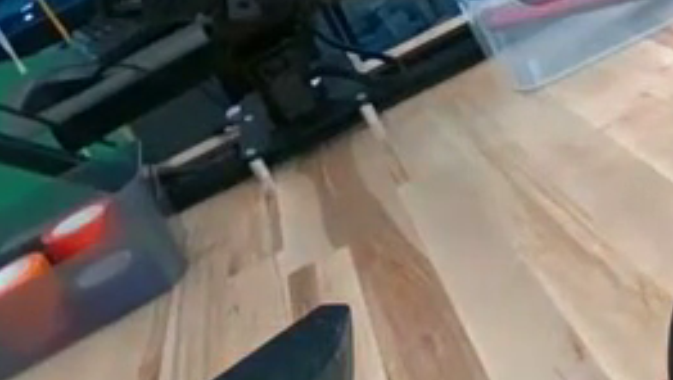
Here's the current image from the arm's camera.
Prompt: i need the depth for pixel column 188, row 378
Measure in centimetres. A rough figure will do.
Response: 49

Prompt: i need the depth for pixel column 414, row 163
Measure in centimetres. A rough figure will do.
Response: 61

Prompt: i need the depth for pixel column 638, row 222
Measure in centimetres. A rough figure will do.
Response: 41

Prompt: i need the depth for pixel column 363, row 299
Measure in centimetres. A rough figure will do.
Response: 48

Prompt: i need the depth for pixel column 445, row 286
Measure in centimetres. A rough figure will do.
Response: 45

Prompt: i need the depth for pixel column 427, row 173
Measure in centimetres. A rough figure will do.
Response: 59

